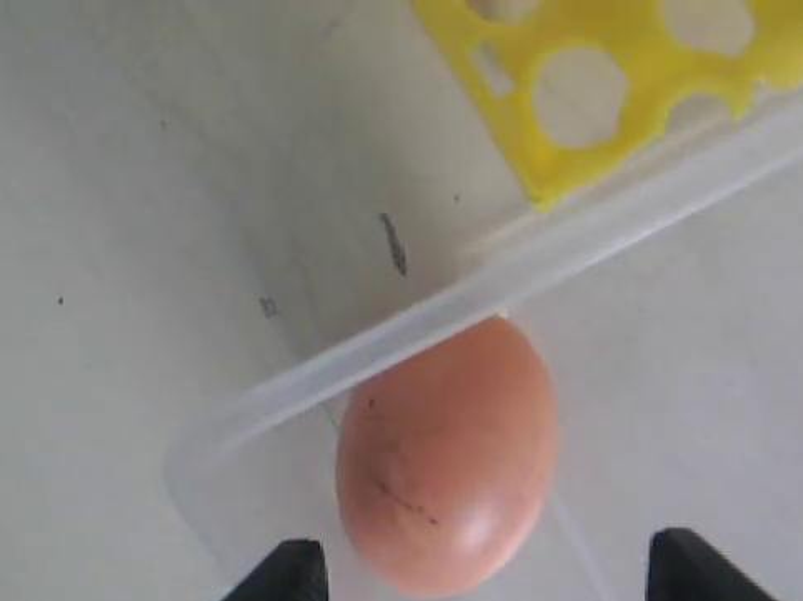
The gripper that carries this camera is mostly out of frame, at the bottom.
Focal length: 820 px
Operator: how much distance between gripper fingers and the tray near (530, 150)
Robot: 2.8 in.
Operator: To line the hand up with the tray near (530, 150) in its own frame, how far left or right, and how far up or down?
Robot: Right by 0.3 in; up by 2.3 in.
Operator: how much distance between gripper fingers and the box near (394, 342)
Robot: 3.0 in.
